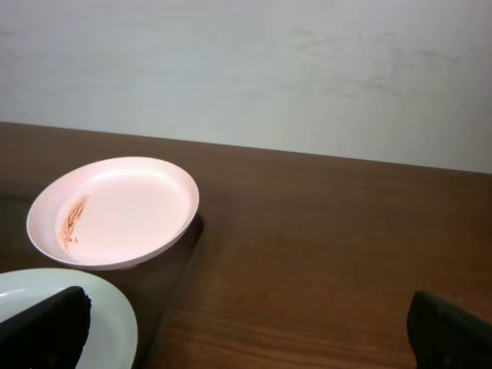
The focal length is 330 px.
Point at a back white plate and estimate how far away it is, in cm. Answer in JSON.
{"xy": [115, 209], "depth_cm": 40.9}
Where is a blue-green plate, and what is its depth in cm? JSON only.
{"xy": [111, 320], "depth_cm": 27.0}
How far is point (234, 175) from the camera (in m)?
0.53
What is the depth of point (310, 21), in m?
0.52
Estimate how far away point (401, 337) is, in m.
0.28
